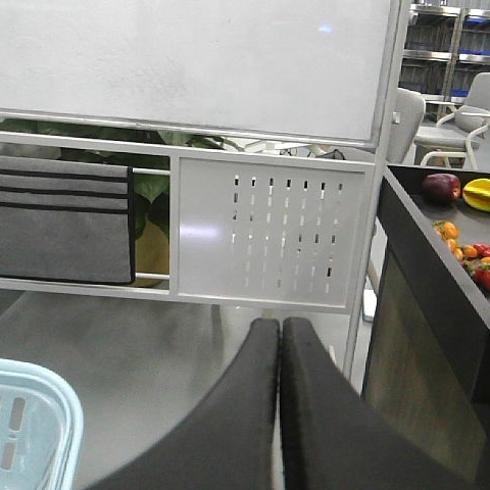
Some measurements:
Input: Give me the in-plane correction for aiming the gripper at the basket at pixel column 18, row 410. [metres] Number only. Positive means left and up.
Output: 0.187, -0.184
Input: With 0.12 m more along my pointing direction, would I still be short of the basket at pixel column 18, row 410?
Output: Yep.
